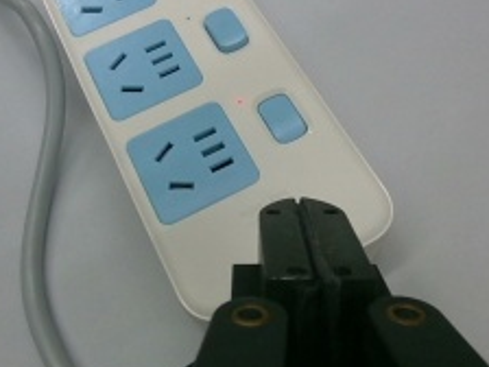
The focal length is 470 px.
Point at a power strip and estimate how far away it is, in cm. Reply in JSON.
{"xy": [230, 140], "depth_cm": 15.3}
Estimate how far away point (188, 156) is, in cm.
15.2
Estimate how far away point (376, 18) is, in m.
0.21
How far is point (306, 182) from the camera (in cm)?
14.6
